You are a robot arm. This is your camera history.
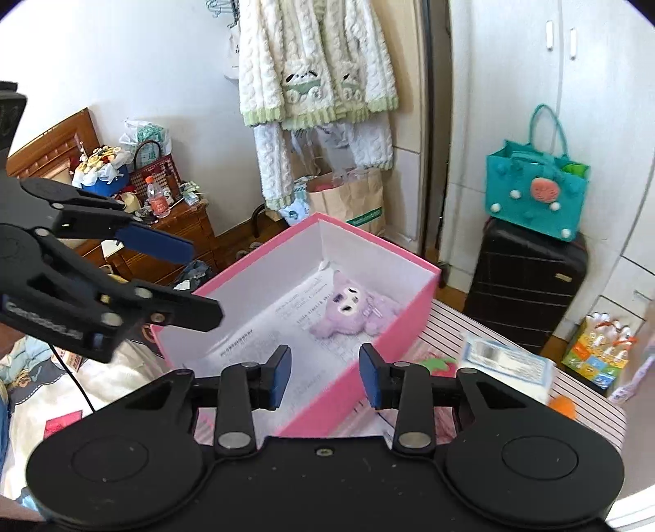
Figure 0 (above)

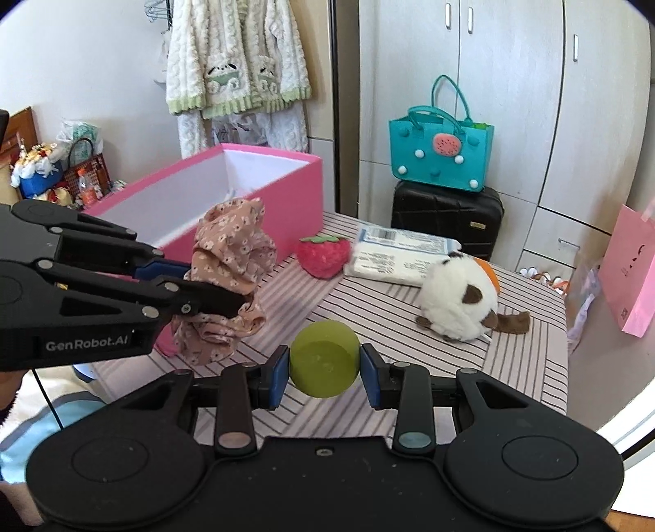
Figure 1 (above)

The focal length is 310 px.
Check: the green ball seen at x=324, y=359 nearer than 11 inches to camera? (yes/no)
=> Yes
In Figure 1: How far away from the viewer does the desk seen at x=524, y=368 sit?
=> Its depth is about 9.5 inches.
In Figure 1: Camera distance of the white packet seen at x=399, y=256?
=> Somewhere near 13.5 inches.
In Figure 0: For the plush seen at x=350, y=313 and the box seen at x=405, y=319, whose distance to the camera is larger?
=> The farther one is the plush.
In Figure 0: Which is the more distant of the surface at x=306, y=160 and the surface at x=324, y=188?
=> The surface at x=306, y=160 is deeper.
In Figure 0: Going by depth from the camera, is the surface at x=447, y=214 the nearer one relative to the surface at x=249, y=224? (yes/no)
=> Yes
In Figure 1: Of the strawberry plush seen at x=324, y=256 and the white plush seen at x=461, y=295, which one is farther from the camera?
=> The strawberry plush lies farther out.
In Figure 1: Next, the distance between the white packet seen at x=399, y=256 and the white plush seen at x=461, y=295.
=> They're about 4.6 inches apart.
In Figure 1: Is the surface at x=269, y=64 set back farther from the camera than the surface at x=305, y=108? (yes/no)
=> No
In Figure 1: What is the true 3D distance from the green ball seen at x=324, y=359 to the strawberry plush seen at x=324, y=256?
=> That's roughly 7.6 inches.
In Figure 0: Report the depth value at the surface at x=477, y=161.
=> Looks like 33.4 inches.
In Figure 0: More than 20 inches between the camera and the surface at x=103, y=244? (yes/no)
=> Yes
